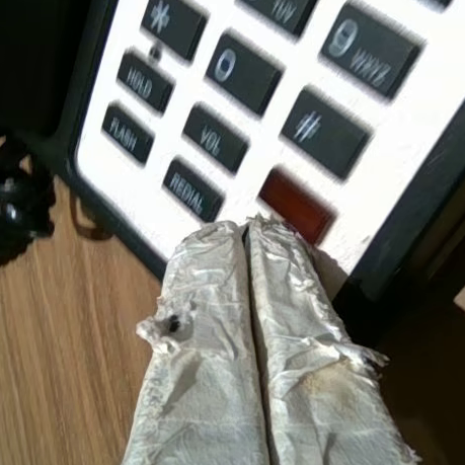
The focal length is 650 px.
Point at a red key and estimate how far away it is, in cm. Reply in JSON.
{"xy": [297, 203], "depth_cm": 11.7}
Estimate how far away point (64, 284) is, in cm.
21.8
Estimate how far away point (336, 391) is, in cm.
8.6
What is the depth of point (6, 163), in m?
0.17
